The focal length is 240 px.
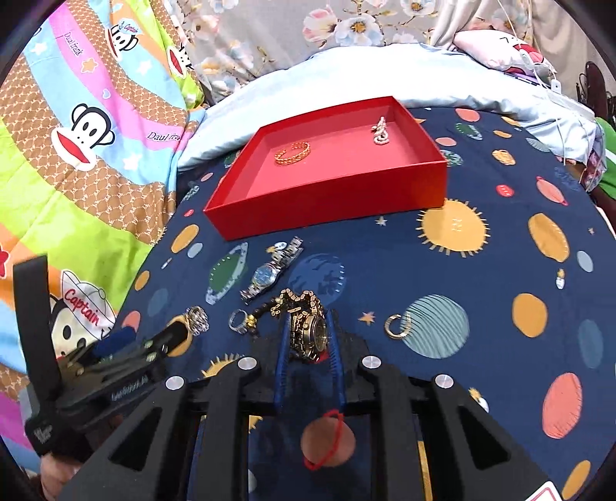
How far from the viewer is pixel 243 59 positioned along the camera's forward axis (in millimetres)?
838

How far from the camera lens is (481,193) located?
0.640 ft

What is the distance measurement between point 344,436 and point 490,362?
0.107m

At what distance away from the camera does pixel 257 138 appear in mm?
367

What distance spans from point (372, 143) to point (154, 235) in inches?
17.17

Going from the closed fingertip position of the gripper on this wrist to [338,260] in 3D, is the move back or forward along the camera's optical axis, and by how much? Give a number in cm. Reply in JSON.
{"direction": "forward", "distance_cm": 7.7}

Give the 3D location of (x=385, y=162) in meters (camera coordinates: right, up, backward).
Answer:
(0.096, 0.122, -0.272)

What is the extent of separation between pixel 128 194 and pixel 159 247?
0.219 metres

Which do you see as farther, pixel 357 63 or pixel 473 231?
pixel 357 63

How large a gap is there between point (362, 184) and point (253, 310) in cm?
14.3

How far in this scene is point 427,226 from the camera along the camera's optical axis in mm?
195

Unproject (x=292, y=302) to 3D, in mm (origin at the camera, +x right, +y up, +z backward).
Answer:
(-10, -24, -135)

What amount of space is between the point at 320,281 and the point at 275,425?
0.396ft

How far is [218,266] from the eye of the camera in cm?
25.0

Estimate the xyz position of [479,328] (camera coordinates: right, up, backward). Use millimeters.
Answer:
(118, -48, -130)

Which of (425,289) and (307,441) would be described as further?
(425,289)

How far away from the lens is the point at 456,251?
17.1 cm

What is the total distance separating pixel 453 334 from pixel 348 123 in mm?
359

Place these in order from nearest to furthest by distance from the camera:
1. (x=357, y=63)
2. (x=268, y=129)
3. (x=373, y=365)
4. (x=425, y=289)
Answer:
1. (x=373, y=365)
2. (x=425, y=289)
3. (x=268, y=129)
4. (x=357, y=63)

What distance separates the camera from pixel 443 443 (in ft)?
0.134

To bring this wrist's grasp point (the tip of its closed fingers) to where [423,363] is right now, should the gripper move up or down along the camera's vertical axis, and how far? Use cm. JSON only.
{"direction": "down", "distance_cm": 3.1}

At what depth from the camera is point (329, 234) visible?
22.6 cm

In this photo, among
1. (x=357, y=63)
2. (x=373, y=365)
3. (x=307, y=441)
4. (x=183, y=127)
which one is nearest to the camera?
(x=373, y=365)

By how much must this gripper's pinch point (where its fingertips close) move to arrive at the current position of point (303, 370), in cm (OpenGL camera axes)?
(-0.5, -4.2, -2.8)

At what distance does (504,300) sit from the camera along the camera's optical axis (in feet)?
0.432

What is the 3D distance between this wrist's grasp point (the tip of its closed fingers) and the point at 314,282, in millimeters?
73

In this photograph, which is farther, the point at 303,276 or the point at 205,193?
the point at 205,193
